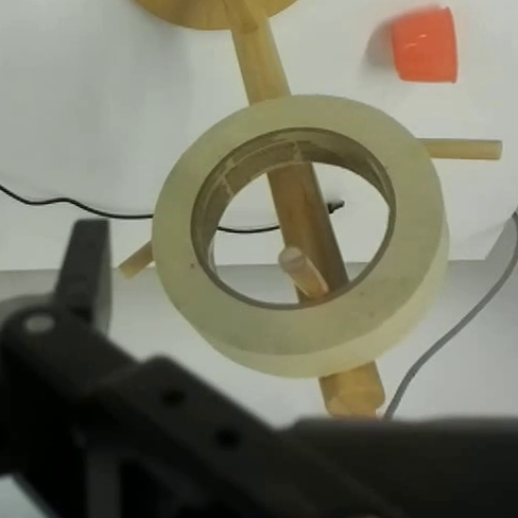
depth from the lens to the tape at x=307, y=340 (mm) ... 267
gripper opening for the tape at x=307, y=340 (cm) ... 10.7
